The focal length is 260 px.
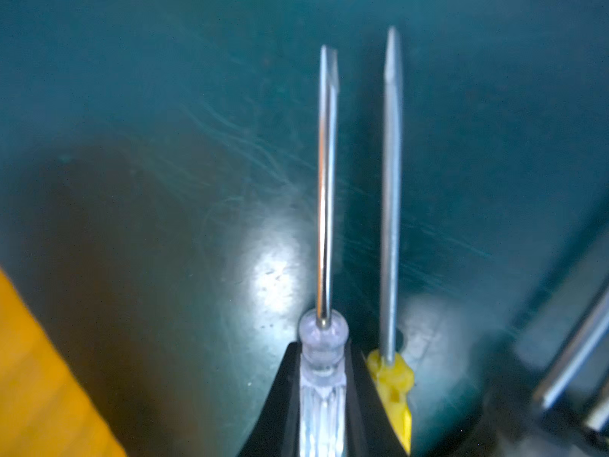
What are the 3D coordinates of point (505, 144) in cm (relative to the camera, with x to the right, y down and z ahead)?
(5.5, -2.1, 6.8)

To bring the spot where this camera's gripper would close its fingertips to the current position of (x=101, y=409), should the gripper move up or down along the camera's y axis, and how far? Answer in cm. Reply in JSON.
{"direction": "down", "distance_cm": 3.7}

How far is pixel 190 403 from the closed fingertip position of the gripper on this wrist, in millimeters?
66

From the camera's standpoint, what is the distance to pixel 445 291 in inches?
3.26

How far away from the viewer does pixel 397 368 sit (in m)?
0.085

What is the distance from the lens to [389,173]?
0.073 meters

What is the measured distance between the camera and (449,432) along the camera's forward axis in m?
0.098

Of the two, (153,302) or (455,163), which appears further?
(153,302)

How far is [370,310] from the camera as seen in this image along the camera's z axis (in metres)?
0.089

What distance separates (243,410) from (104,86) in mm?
128

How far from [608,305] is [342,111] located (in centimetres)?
9.4

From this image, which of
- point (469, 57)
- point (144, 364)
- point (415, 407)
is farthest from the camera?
point (144, 364)

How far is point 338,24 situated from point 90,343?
6.14 inches

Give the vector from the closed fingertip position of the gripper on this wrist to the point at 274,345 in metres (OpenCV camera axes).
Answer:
(-0.015, -0.005, 0.006)

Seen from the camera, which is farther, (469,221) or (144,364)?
(144,364)

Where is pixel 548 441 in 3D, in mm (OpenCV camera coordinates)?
(72, 59, 75)

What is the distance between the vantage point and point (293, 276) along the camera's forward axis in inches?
3.61

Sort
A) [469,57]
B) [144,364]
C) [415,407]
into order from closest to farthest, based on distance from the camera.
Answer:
[469,57] < [415,407] < [144,364]

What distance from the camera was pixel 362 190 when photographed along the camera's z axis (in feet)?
0.254

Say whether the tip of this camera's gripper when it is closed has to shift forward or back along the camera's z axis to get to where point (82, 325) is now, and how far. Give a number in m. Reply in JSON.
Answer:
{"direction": "forward", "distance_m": 0.022}

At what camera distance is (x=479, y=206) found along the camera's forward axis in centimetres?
7.3

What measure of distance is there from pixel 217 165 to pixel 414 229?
6.6 centimetres

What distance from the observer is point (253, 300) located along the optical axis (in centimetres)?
9.8

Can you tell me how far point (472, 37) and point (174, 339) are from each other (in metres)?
0.141

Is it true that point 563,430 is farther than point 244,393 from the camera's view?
No

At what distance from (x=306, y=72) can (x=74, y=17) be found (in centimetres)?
7.5

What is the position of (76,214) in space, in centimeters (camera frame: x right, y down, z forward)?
(-8.8, -0.5, 10.1)
